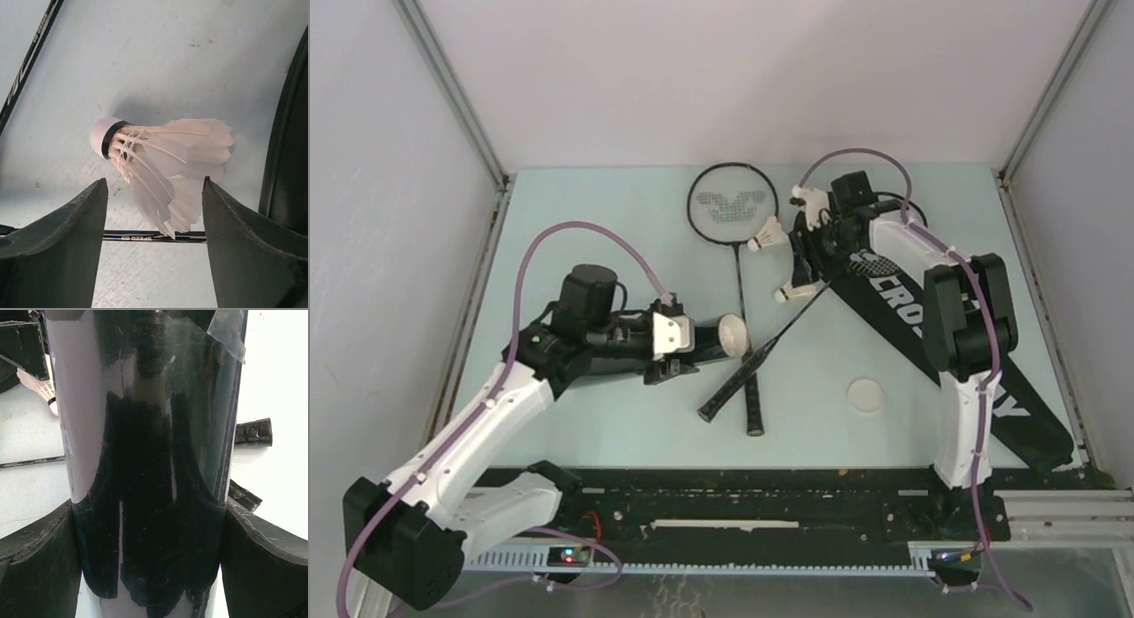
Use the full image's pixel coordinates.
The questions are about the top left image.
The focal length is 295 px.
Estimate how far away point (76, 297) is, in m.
0.093
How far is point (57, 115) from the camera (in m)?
0.211
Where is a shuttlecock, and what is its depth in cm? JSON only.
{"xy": [166, 159], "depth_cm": 14.9}
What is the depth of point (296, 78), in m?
0.141
